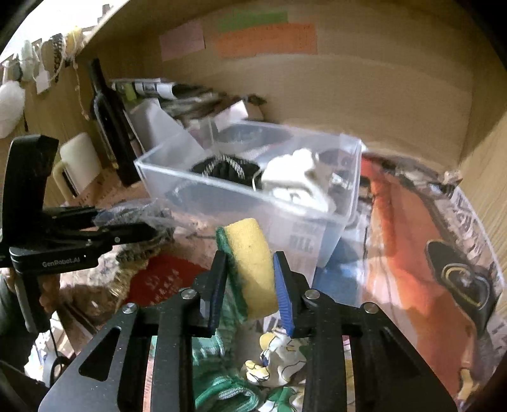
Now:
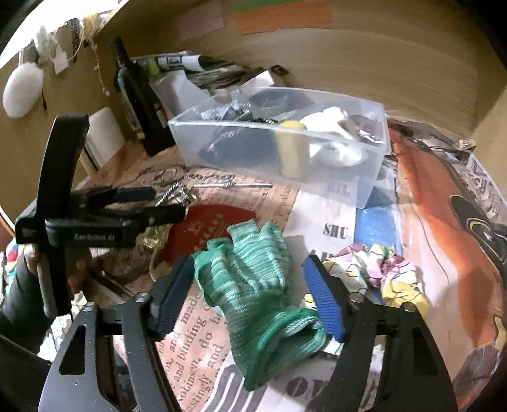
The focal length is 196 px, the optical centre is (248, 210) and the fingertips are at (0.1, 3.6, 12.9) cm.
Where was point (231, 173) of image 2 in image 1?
[195, 219]
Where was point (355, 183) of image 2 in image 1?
[319, 237]
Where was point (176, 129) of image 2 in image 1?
[141, 170]
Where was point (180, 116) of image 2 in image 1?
[146, 156]
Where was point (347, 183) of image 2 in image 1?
[311, 236]
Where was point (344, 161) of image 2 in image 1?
[309, 214]
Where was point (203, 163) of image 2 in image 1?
[170, 205]
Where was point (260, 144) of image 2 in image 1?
[220, 198]
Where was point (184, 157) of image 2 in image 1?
[152, 196]
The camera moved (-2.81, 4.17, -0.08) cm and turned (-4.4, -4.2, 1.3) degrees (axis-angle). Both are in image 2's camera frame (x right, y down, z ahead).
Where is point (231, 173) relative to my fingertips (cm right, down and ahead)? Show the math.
Same point in image 1: (195, 219)
Lens distortion: small
With the camera's turn undone = (195, 219) rotated by (4.4, 4.2, -1.3) degrees = (210, 205)
Parallax in y = 205 - 173 = 32 px
Pixels from centre = 205 - 210 = -5 px
Depth = (focal length × move down - pixels from centre × move ahead) / parallax = (196 × 4.17 - (-5) × (-0.08)) / 32 = (817.32 - 0.4) / 32 = 816.92 / 32 = 25.5 cm
Right of the camera = (x - centre x) × depth / focal length = (231 - 248) × 25.5 / 196 = -2.2 cm
Down from the camera = (y - centre y) × depth / focal length = (173 - 210) × 25.5 / 196 = -4.8 cm
From the fingertips = (right, down, depth) - fingertips = (-2.2, -4.8, 25.5) - (0.1, 3.6, 12.9) = (-2.3, -8.4, 12.6) cm
Between the fingers? no
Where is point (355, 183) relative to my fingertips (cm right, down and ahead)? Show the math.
Same point in image 1: (319, 237)
Lens distortion: too large to triangulate
Depth by eye ≈ 16.1 cm
Right of the camera ≈ 9.8 cm
Down from the camera ≈ -2.4 cm
From the fingertips = (right, down, depth) - fingertips = (9.8, -2.4, 16.1) - (0.1, 3.6, 12.9) = (9.7, -6.0, 3.2) cm
Between the fingers? no
